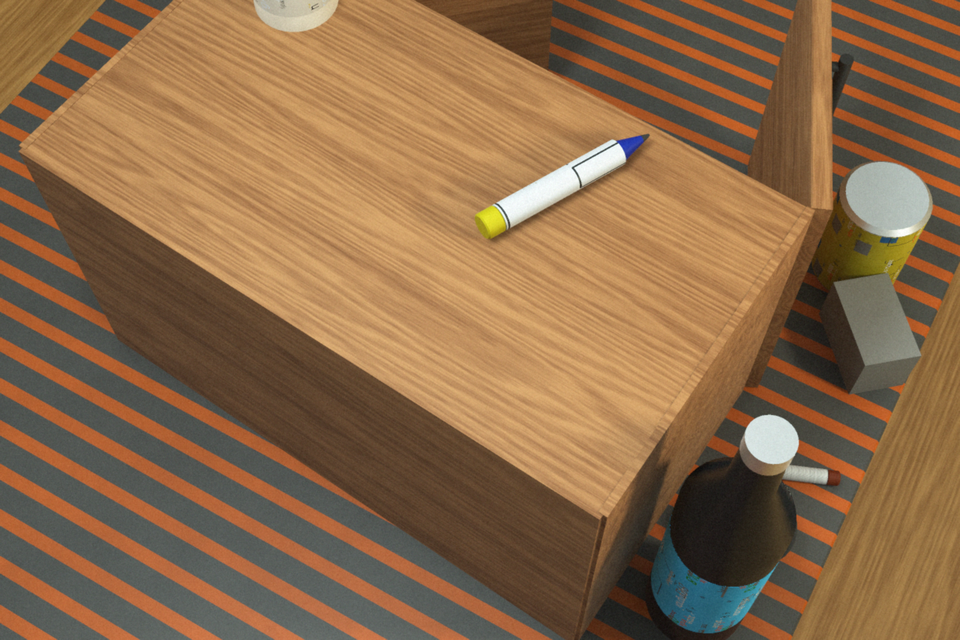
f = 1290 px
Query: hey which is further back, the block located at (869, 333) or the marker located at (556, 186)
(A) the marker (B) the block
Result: B
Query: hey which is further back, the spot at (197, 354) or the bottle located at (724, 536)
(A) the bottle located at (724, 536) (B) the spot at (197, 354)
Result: B
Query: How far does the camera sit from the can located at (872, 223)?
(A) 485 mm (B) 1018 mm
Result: B
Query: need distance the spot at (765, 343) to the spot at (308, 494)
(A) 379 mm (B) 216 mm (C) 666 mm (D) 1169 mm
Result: A
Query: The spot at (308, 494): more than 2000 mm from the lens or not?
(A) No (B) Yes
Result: A
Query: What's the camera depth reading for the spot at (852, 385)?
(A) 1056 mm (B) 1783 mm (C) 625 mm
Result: A
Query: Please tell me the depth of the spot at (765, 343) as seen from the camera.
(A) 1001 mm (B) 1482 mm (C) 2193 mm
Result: A
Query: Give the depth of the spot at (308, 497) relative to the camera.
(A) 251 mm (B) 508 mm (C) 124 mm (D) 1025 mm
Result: D
